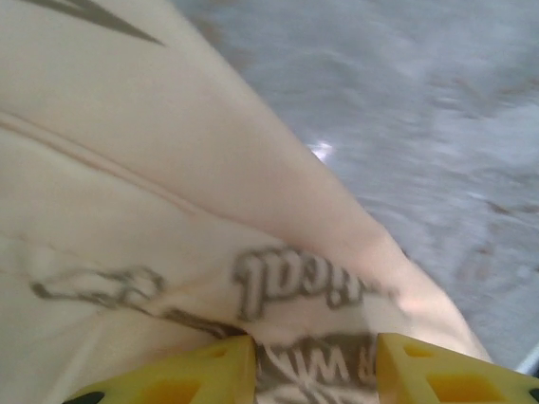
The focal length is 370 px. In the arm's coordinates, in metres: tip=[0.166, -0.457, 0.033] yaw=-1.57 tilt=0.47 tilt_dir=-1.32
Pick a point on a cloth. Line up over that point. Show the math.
Cloth: at (172, 224)
Going straight down, the gripper lands at: (302, 339)
Offset right in the image ≈ -0.027 m
Offset up in the image ≈ 0.034 m
Image right, in the arm's axes = (cos(yaw), sin(yaw)) = (cos(-1.57), sin(-1.57)) = (0.001, -1.000)
Image up, in the arm's axes = (-sin(yaw), cos(yaw)) = (1.000, 0.001)
Move = offset right × image right + offset up × image up = -0.027 × (0.001, -1.000) + 0.034 × (1.000, 0.001) = (0.034, 0.027) m
Goal = tip + move = (0.166, -0.457) + (0.034, 0.027) = (0.200, -0.430) m
Distance to move = √(0.034² + 0.027²) = 0.043 m
Lined up before the move (within 0.02 m)? 0.043 ≥ 0.02, so no
